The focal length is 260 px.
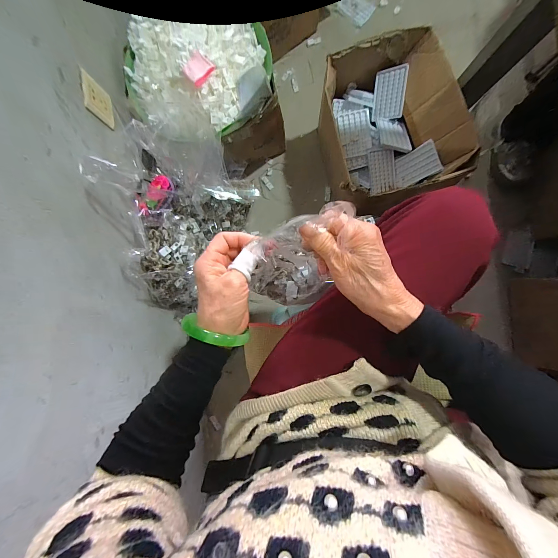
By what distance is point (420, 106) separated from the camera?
73.5 cm

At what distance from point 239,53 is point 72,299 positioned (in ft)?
2.28

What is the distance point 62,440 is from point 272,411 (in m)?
0.35

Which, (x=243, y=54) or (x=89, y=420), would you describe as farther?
(x=243, y=54)

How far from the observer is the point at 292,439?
28.4 centimetres

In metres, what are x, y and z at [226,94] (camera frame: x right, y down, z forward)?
(-0.133, -0.463, 0.652)

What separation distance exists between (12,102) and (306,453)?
0.65 meters

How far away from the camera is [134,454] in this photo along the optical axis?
264mm

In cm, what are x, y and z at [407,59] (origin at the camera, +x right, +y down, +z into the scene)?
(36.2, -62.0, 73.2)

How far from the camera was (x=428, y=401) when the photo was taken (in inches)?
11.55

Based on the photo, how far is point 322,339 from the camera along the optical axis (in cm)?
30.9

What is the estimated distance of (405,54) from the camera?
0.72 m

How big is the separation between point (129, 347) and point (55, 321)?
0.19 metres

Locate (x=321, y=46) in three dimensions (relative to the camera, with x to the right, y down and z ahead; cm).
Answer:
(16.5, -90.8, 101.1)

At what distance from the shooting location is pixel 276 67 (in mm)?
1025

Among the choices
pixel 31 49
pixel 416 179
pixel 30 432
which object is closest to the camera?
pixel 30 432

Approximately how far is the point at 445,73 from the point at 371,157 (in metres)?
0.26

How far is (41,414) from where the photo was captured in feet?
1.25

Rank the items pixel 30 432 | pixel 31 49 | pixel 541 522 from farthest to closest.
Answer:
pixel 31 49, pixel 30 432, pixel 541 522

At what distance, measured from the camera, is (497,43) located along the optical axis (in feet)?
1.91

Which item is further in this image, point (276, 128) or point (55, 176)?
point (276, 128)

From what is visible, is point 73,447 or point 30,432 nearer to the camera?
point 30,432

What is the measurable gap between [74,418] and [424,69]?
3.686 ft
